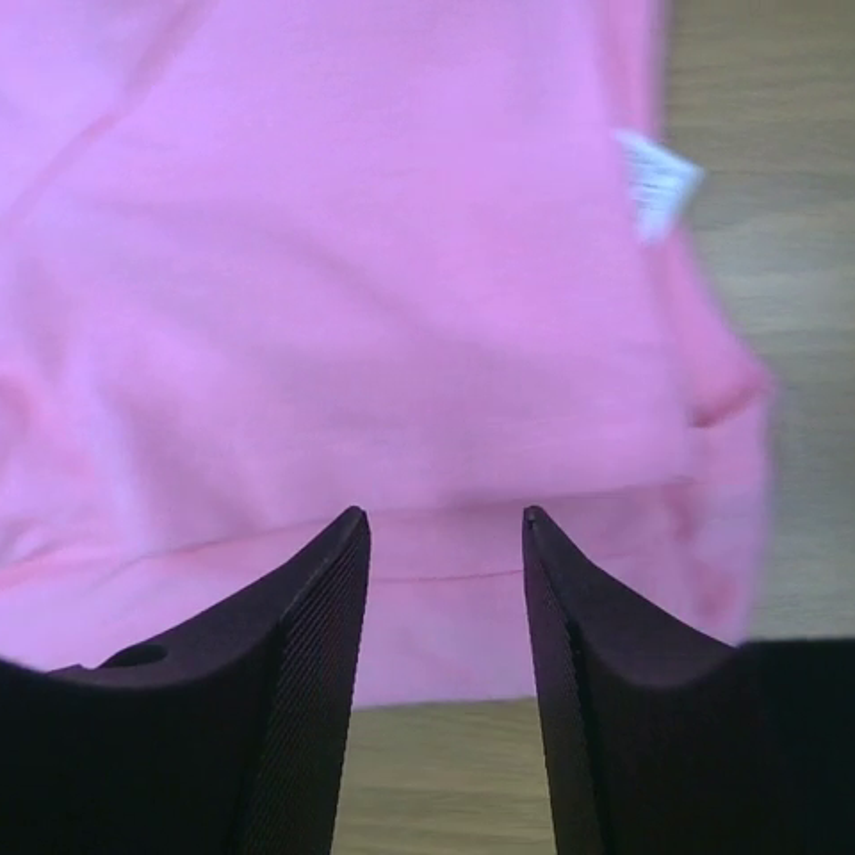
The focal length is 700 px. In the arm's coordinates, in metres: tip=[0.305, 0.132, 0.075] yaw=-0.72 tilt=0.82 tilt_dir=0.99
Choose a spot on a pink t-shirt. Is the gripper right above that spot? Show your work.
Pink t-shirt: pixel (253, 268)
Going straight down, the gripper lands at: (478, 485)
Error right in the image ≈ -0.067 m
Error up in the image ≈ 0.066 m
Image right, in the arm's axes = (cos(yaw), sin(yaw)) = (cos(-0.72), sin(-0.72)) = (0.752, -0.659)
Image up, in the arm's axes = (-sin(yaw), cos(yaw)) = (0.659, 0.752)
Move = error right × image right + error up × image up = -0.067 × (0.752, -0.659) + 0.066 × (0.659, 0.752) = (-0.007, 0.094) m
Goal = tip + move = (0.305, 0.132) + (-0.007, 0.094) = (0.298, 0.226) m
Distance to move = √((-0.007)² + 0.094²) = 0.094 m
Lined up (within 0.02 m)? 0.094 ≥ 0.02, so no
